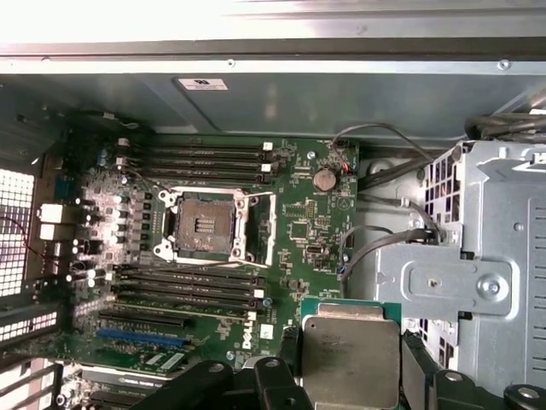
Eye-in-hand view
What is the direct line distance between the surface at (313, 42) and the cpu at pixel (349, 360), in cm? Format: JSON -> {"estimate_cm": 15.5}
What is the direct line distance between the surface at (34, 129) and the drive cage at pixel (477, 257), in cm? Format: JSON -> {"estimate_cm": 35.6}
What is the direct line distance between the surface at (322, 141) and the surface at (112, 201), in cm? Format: JSON -> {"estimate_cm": 21.7}
What is the direct line distance between the surface at (374, 346) and the surface at (217, 84), in cm? Format: JSON -> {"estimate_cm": 18.0}
what is distance of the drive cage at pixel (477, 257) to the camera
Use cm. Format: JSON -> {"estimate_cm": 21.8}
How far does the camera sit from the cpu at pixel (349, 360), in cm? Format: JSON -> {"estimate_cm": 14.7}
